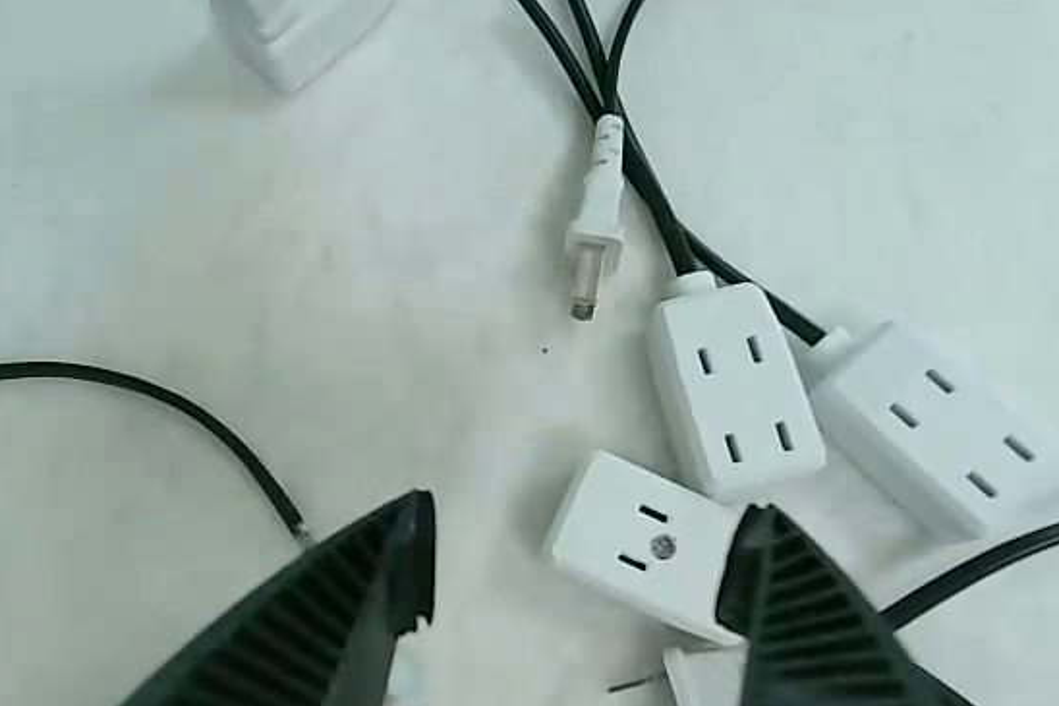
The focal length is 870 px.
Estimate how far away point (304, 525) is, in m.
0.22
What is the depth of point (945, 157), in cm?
23.1
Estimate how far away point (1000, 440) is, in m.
0.19
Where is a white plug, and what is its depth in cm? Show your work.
Pixel: (636, 536)
Edges: (633, 606), (687, 492)
Size in the image = sqrt((687 - 633)^2 + (606 - 492)^2) = 126 px
Actual size: about 2.8 cm
Depth = focal length * actual size / size in the image = 870 * 2.8 / 126 = 19.3 cm
